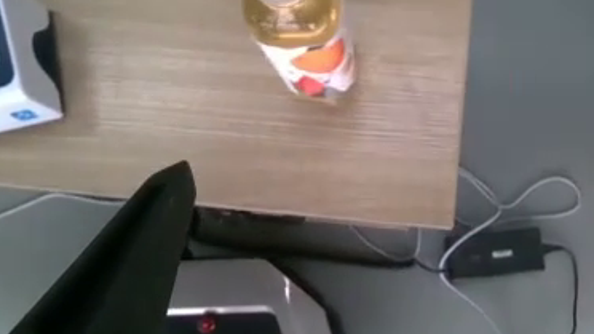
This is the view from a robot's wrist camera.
Measured from the camera, the surface at (37,160) is 0.489 meters away.
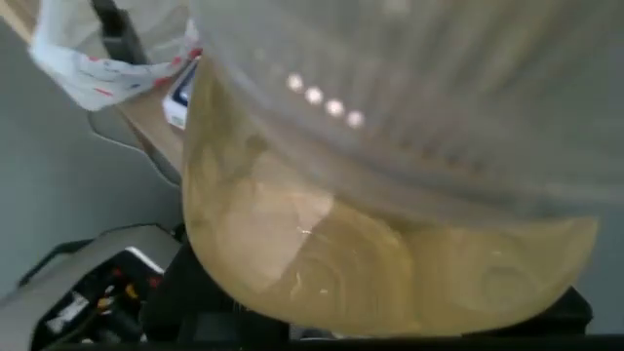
Measured from the camera, the surface at (128,169) is 1.165 meters away.
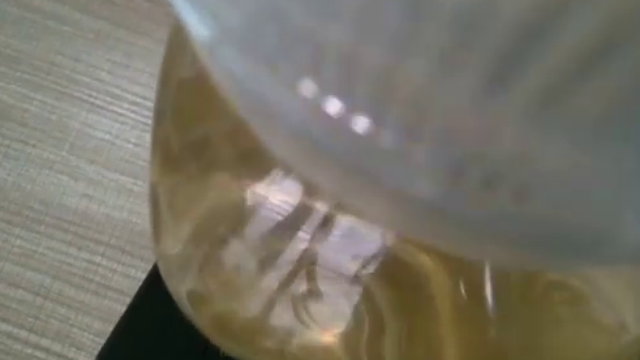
Measured from the camera, the surface at (30,136) is 0.174 meters away.
